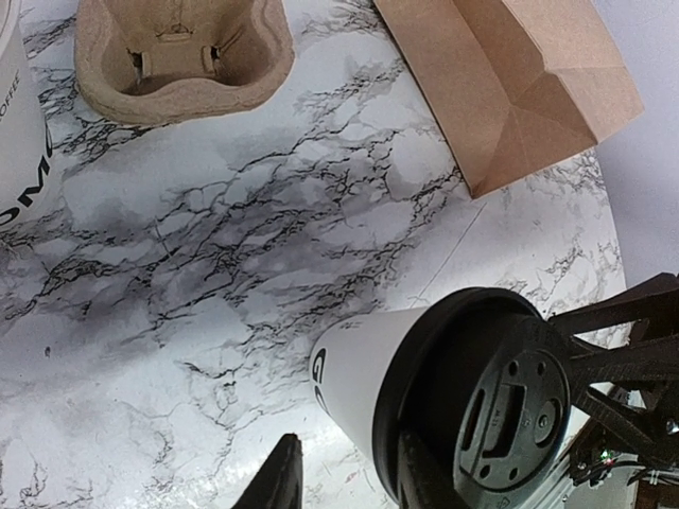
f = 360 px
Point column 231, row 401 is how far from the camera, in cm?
17.5 cm.
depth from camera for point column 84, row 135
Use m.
0.151 m.
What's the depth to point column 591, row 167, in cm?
42.7 cm.
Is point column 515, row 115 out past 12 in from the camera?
No.
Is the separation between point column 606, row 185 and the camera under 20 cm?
No.
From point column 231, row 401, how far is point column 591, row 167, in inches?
21.0 in.
